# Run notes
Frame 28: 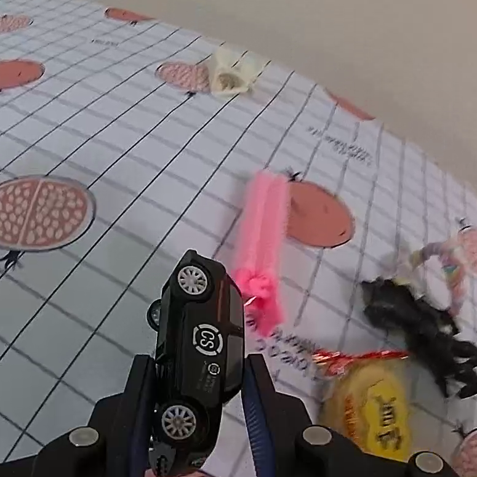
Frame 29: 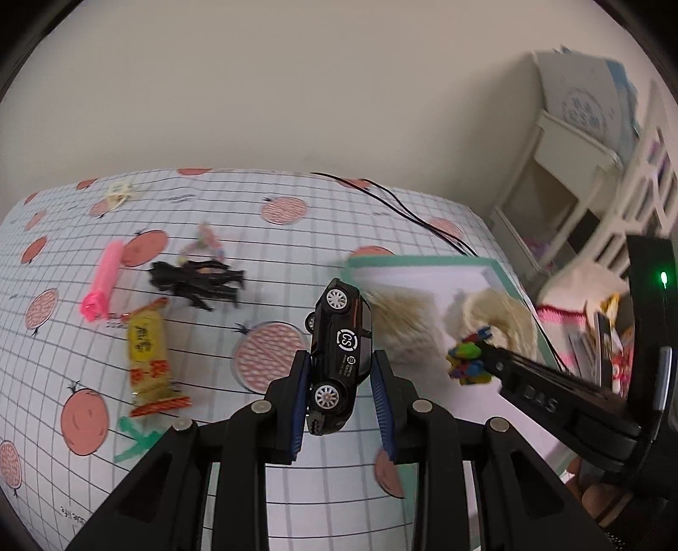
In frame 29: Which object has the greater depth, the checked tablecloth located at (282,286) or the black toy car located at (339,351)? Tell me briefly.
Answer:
That's the checked tablecloth.
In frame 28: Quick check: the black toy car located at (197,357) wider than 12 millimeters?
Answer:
yes
